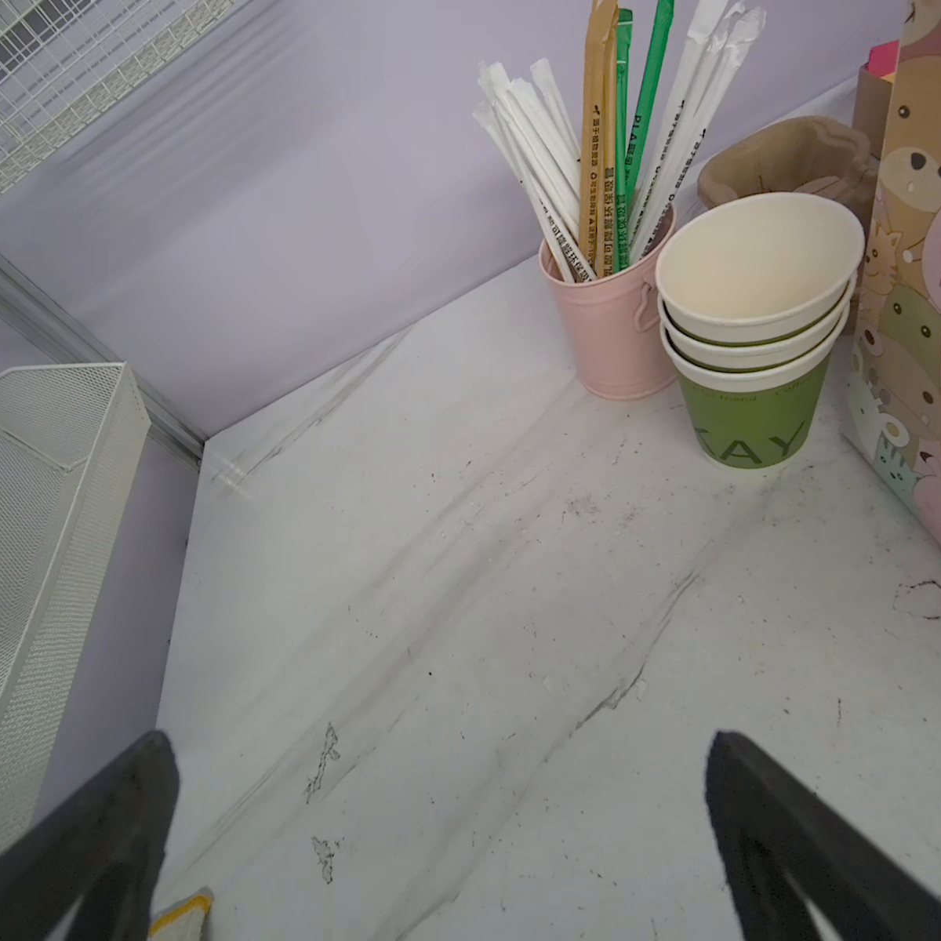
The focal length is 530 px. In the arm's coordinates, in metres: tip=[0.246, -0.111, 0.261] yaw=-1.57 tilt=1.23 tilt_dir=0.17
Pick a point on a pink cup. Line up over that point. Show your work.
Pink cup: pixel (610, 308)
Going straight down, the gripper lands at: (651, 896)
Error right in the picture ≈ 0.064 m, after correcting for the viewing angle (in raw pixels, the point is left of the landing spot)
Error up in the picture ≈ 0.288 m
Picture right, in the arm's axes = (cos(yaw), sin(yaw)) = (cos(-1.57), sin(-1.57)) = (0.001, -1.000)
Picture up, in the arm's axes = (-sin(yaw), cos(yaw)) = (1.000, 0.001)
Move = error right · picture right + error up · picture up = 0.064 · (0.001, -1.000) + 0.288 · (1.000, 0.001) = (0.288, -0.064) m
Goal = tip + move = (0.246, -0.111) + (0.288, -0.064) = (0.534, -0.175) m
Distance to move = √(0.288² + (-0.064)²) = 0.295 m
Already lined up (within 0.02 m)? 0.295 ≥ 0.02, so no
